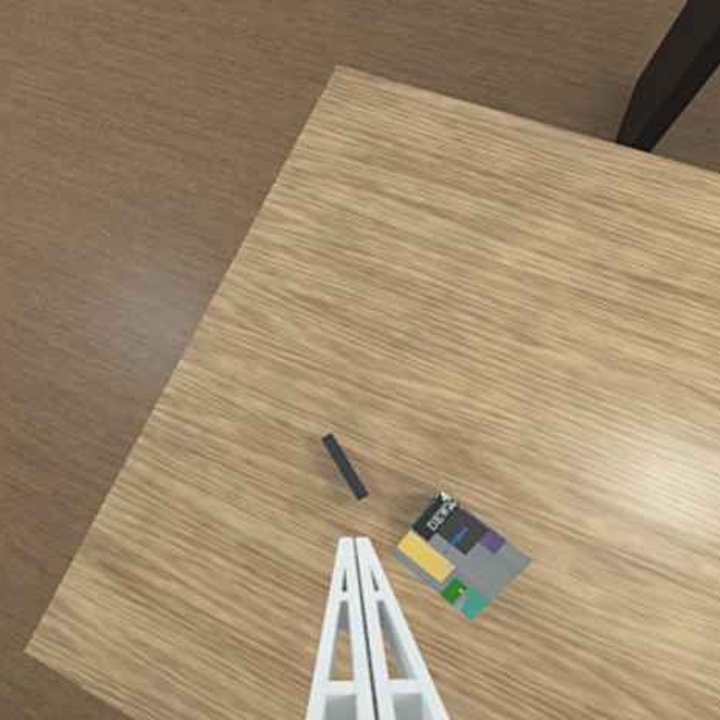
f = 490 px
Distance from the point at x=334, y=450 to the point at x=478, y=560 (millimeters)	145 mm
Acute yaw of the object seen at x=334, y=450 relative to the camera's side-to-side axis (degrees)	58°
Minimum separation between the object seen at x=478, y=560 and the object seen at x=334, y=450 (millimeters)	44 mm
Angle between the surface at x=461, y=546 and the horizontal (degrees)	34°
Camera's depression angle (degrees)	73°
